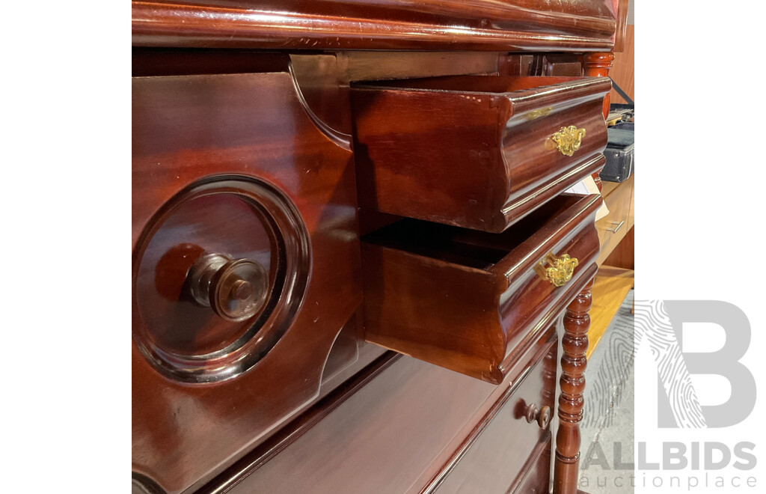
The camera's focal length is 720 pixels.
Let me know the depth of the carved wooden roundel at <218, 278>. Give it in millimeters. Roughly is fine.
639
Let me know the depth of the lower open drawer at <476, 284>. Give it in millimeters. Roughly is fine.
797
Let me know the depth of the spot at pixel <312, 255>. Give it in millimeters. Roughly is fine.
743
